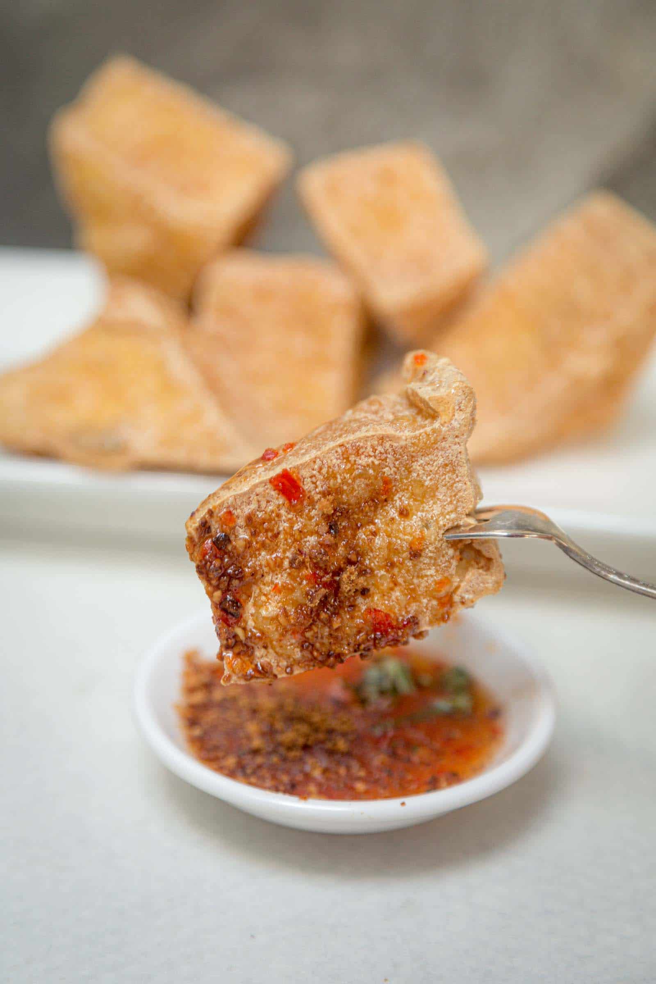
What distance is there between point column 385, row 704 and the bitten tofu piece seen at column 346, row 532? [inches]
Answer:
2.3 inches
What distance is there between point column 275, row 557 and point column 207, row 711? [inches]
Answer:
2.0 inches
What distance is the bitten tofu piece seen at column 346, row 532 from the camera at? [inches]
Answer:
10.4 inches
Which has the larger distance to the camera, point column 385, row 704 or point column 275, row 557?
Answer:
point column 385, row 704
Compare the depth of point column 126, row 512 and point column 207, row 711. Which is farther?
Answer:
point column 126, row 512
